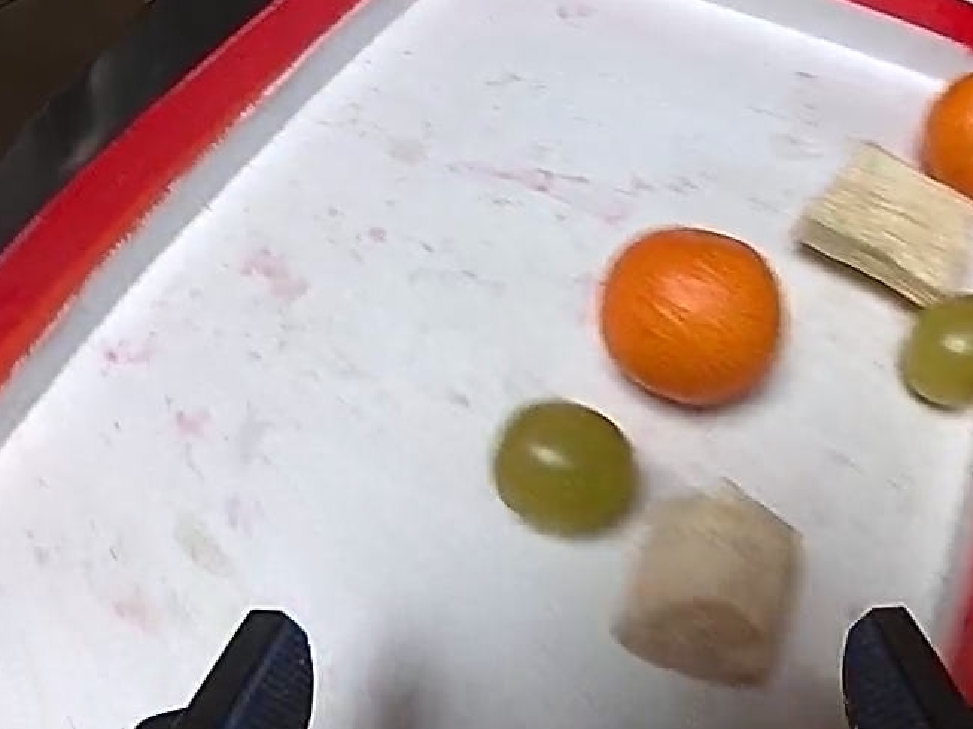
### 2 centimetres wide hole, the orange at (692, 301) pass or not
No.

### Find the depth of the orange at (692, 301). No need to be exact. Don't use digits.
Seventeen centimetres.

